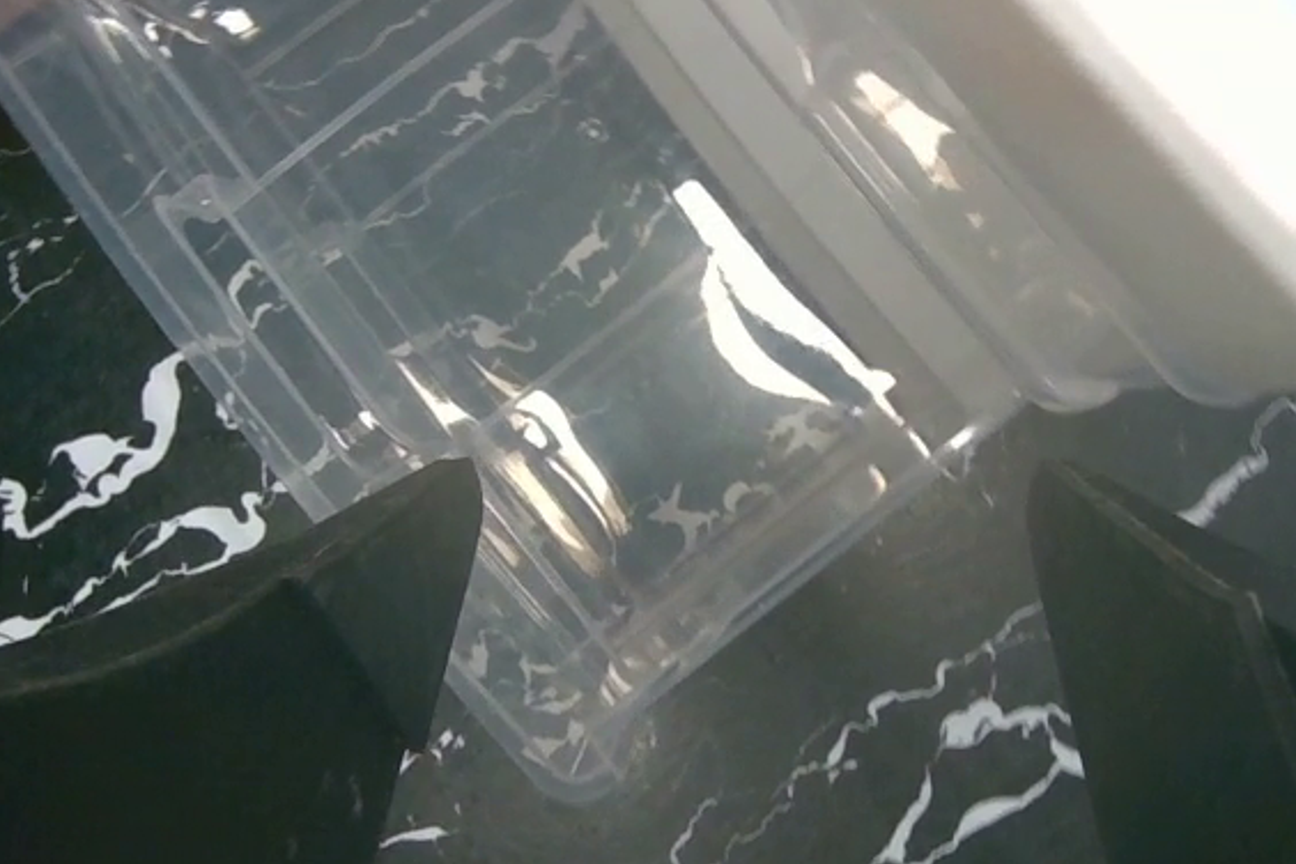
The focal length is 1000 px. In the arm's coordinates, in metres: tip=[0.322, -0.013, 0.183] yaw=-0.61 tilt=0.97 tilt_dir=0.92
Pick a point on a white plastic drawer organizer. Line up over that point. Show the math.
White plastic drawer organizer: pixel (658, 143)
Spot straight below the gripper: (722, 466)
Error right in the image ~ -0.020 m
Error up in the image ~ 0.103 m
Image right, in the arm's axes = (cos(yaw), sin(yaw)) = (cos(-0.61), sin(-0.61)) = (0.820, -0.573)
Image up, in the arm's axes = (-sin(yaw), cos(yaw)) = (0.573, 0.820)
Move = error right * image right + error up * image up = -0.020 * (0.820, -0.573) + 0.103 * (0.573, 0.820) = (0.043, 0.096) m
Target = tip + move = (0.322, -0.013) + (0.043, 0.096) = (0.365, 0.083) m
Distance to move = sqrt(0.043**2 + 0.096**2) = 0.105 m
Lined up already (within 0.02 m)? 0.105 >= 0.02, so no
